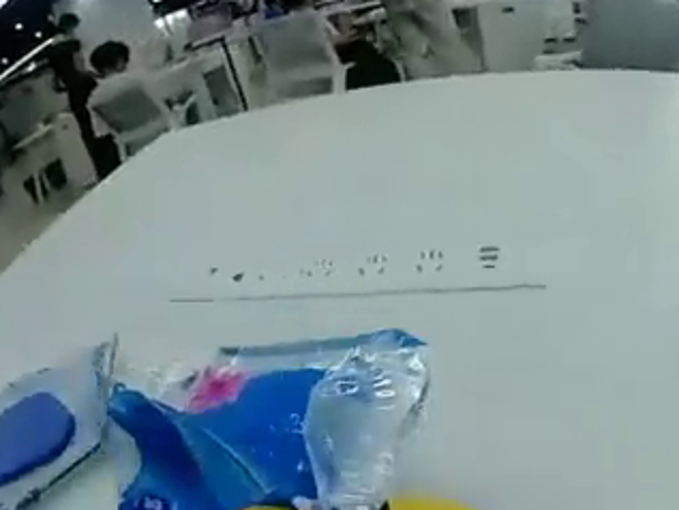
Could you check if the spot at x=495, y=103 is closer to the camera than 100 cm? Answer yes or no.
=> Yes.
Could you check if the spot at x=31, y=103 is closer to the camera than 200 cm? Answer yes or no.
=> No.
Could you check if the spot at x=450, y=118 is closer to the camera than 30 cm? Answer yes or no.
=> No.
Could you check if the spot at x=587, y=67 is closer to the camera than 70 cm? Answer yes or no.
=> No.
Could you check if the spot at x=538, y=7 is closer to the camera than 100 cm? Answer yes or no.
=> No.
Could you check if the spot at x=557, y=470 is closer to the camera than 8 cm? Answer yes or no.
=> No.
